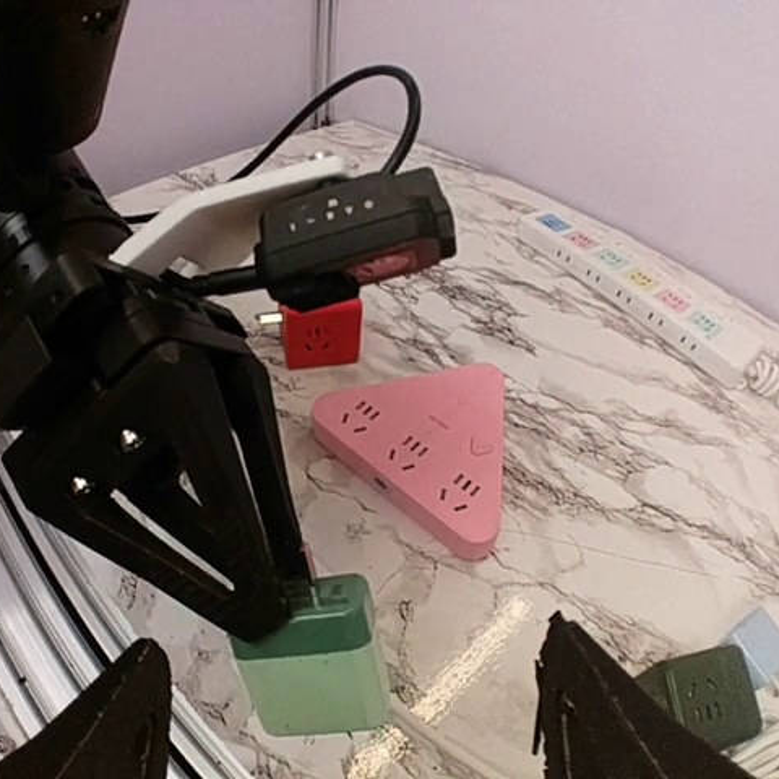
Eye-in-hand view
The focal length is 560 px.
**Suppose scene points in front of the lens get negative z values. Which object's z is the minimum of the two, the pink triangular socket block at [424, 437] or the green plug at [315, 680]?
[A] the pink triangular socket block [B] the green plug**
[A] the pink triangular socket block

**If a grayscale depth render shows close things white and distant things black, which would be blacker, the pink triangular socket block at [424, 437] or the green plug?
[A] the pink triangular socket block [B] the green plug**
[A] the pink triangular socket block

